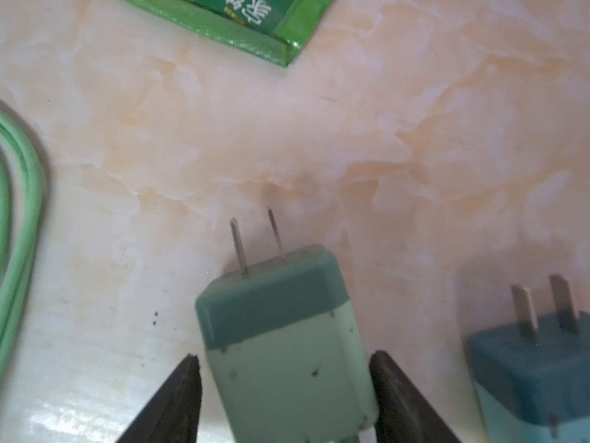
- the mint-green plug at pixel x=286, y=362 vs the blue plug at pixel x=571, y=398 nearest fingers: mint-green plug
